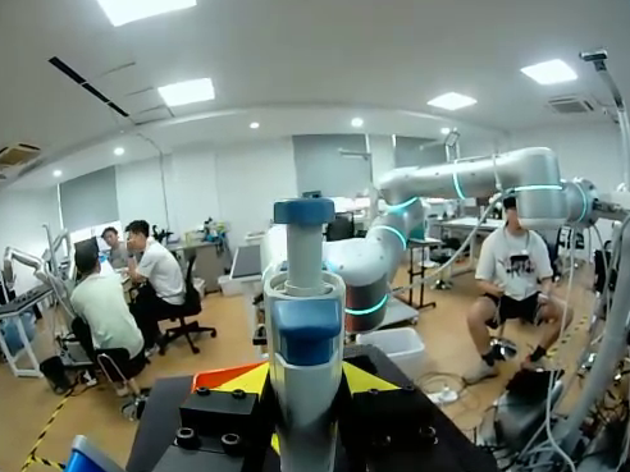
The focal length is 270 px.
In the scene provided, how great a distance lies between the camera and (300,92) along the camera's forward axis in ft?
10.829

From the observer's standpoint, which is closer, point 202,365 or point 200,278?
point 202,365

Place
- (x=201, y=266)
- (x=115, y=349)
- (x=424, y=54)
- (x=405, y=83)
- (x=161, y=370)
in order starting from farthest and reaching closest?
(x=201, y=266) → (x=405, y=83) → (x=424, y=54) → (x=161, y=370) → (x=115, y=349)

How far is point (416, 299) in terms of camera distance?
2.835 m

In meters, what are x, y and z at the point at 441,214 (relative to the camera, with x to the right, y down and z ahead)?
(2.319, -0.441, 4.633)

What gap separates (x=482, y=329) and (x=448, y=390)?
0.446m

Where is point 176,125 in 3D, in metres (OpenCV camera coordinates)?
(-1.960, -1.641, 3.327)

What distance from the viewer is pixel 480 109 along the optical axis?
3.775 metres

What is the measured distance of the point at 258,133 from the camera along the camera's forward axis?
4830 millimetres

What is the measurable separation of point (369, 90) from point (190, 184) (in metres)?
3.507

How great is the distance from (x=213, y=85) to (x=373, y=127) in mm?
3484

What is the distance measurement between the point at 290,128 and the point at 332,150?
1.198 meters

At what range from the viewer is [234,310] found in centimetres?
305.5

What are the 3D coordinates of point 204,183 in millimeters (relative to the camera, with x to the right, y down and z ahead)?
(-2054, -1021, 4744)

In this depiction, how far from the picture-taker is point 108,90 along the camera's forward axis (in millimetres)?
1790

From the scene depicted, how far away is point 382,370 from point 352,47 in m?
2.684

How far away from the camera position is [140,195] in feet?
14.886

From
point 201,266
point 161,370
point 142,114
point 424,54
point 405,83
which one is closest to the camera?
point 161,370

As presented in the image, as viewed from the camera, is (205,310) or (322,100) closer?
(205,310)

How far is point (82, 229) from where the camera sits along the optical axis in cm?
416.7

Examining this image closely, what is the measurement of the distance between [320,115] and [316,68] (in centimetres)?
156.8

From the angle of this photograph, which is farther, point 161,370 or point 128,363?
point 161,370

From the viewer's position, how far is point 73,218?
4.080m
